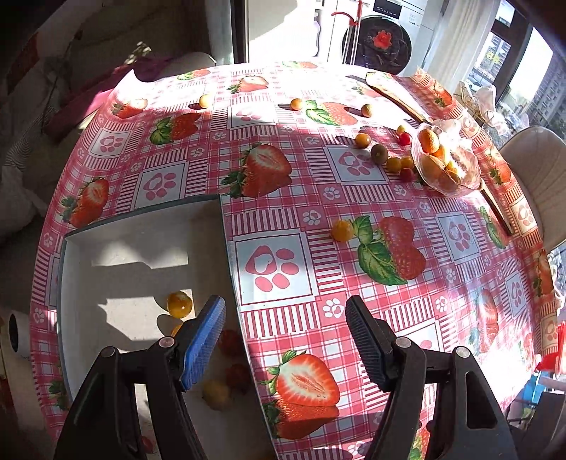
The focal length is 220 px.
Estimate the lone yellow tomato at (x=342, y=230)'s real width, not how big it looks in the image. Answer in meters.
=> 0.023 meters
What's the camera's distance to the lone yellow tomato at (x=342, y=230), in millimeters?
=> 203 millimeters
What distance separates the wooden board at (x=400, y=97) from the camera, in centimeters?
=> 36.6 centimeters
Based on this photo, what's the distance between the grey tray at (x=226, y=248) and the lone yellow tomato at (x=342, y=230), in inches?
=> 4.2 inches
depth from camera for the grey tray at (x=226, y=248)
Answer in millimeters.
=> 168 millimeters
